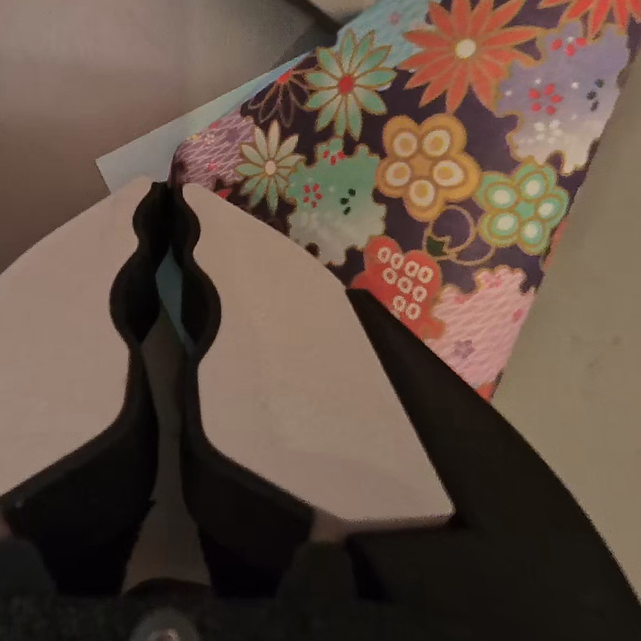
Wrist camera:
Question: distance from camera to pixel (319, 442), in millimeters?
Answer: Roughly 76 millimeters from the viewpoint.

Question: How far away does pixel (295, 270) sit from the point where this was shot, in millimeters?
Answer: I'd estimate 100 millimeters.

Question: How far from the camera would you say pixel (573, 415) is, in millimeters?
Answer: Its depth is about 158 millimeters.

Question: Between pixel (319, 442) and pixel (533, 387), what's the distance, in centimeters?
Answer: Approximately 9.2 centimeters.

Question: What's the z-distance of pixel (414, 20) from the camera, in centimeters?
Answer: The depth is 10.7 centimeters.

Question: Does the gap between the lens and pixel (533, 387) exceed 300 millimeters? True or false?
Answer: false

